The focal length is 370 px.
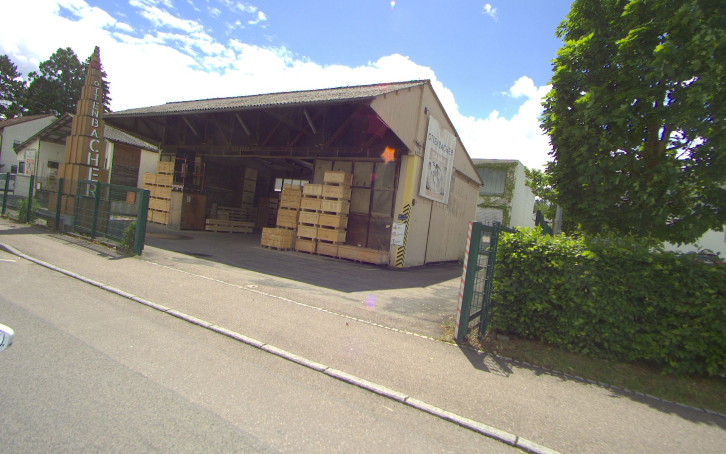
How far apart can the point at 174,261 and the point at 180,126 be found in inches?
512

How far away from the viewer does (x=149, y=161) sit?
1083 inches

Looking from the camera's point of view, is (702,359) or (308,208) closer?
(702,359)

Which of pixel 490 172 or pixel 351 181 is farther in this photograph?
pixel 490 172

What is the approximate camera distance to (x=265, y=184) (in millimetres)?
31740

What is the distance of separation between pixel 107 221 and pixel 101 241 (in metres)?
0.63

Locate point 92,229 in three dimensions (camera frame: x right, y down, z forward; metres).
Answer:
(-9.79, -0.27, 13.43)

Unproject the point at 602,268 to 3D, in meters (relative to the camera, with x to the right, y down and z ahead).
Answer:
(3.30, 0.42, 5.18)

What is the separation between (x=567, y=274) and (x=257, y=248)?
43.0ft

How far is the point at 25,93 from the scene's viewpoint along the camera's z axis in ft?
218

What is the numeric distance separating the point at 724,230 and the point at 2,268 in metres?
12.9

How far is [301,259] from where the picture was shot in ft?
46.4

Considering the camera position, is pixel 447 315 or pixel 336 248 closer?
pixel 447 315

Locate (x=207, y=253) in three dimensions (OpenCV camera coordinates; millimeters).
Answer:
(-5303, 527, 12543)

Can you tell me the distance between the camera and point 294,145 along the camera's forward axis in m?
18.2

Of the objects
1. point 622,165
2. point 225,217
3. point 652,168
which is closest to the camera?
point 622,165

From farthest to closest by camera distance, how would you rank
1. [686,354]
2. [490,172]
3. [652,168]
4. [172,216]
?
[490,172], [172,216], [652,168], [686,354]

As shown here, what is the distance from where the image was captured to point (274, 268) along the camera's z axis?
11.0m

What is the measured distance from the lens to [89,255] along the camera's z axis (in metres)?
9.35

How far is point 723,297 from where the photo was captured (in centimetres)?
457

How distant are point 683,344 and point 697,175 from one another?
141 inches

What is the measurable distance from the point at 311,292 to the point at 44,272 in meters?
5.19

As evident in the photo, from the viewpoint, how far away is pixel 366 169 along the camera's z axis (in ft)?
51.8
